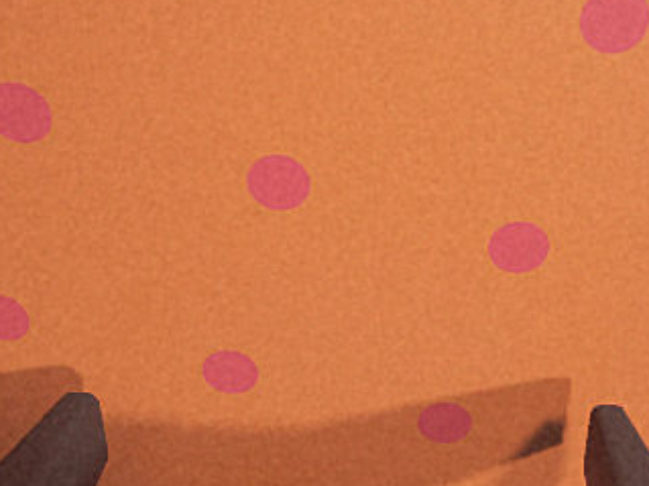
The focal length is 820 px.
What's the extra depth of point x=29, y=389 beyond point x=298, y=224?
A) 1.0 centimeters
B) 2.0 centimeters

B

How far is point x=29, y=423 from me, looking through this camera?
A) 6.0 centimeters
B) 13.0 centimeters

B

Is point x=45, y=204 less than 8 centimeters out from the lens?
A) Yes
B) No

B

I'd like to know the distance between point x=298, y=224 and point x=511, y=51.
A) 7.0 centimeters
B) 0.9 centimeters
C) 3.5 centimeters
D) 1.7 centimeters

C

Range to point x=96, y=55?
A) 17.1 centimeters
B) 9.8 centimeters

B

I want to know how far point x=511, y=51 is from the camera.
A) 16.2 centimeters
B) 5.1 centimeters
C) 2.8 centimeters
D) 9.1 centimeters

D

